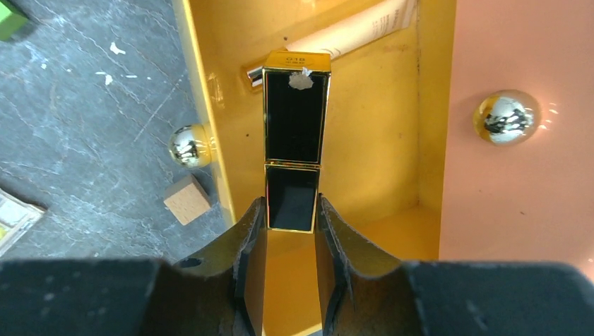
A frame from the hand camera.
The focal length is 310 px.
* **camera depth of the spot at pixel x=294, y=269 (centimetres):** 21.3
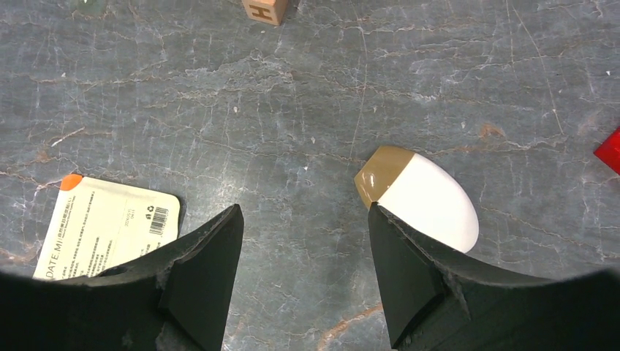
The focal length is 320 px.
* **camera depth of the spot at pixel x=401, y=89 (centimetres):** 26.4
